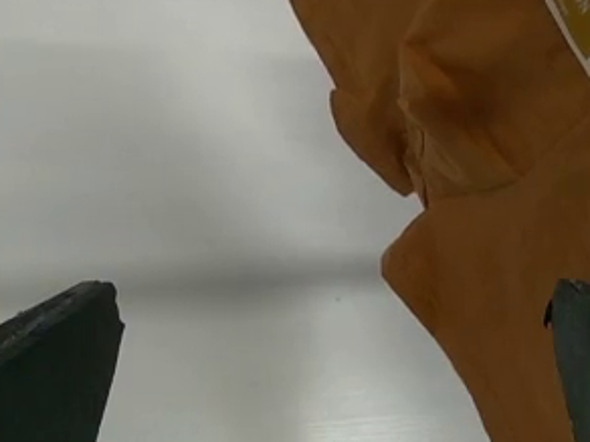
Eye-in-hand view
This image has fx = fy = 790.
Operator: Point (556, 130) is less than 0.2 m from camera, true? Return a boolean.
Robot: false
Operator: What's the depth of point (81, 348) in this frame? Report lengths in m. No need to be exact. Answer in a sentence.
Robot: From where the picture was taken, point (81, 348) is about 0.14 m away.
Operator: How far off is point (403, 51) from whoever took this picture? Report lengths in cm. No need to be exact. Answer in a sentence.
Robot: Along the camera's viewing axis, point (403, 51) is 36 cm out.
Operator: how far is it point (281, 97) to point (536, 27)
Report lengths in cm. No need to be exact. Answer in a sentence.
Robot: Measured in 3D, the distance from point (281, 97) to point (536, 27) is 34 cm.
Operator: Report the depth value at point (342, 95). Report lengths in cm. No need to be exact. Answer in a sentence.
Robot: Seen from the camera, point (342, 95) lies at a depth of 44 cm.
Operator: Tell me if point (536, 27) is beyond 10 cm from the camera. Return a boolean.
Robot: true
